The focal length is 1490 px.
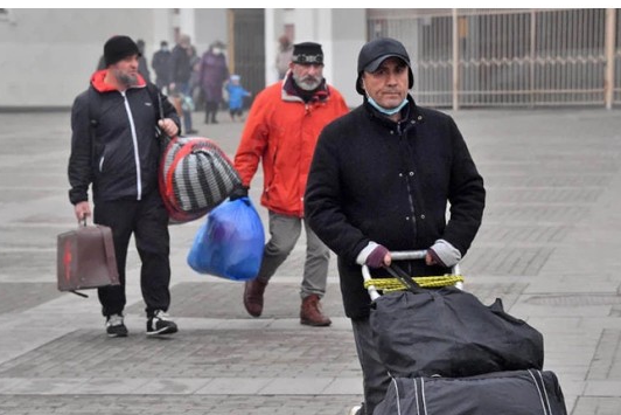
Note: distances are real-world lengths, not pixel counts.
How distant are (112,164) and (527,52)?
2535cm

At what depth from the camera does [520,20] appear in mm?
33479

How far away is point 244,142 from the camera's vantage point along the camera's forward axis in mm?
9467

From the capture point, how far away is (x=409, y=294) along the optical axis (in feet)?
16.3

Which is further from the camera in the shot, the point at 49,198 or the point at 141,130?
the point at 49,198

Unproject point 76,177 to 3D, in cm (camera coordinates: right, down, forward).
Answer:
(-143, -19, 911)

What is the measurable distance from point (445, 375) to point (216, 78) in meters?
28.3

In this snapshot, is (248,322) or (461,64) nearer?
(248,322)

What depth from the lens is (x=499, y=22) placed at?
3389 centimetres

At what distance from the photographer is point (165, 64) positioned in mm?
32658

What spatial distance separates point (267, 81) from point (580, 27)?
29.3ft

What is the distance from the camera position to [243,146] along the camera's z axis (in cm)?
948

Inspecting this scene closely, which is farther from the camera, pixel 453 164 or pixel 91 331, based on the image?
pixel 91 331

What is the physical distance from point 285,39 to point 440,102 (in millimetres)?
5065

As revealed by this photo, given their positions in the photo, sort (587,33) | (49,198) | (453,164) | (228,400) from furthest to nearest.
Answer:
1. (587,33)
2. (49,198)
3. (228,400)
4. (453,164)

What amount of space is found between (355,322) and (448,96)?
29467 millimetres

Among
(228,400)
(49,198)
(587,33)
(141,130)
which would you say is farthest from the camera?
(587,33)

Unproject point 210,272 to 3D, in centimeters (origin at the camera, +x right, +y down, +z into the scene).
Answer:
(-64, 42, 947)

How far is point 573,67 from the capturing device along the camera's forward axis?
108 ft

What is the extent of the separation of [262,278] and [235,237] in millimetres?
555

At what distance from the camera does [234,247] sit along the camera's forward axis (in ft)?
30.7

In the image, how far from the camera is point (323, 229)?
5359 mm

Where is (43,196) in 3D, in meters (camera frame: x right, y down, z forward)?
(-3.19, -0.13, 17.84)
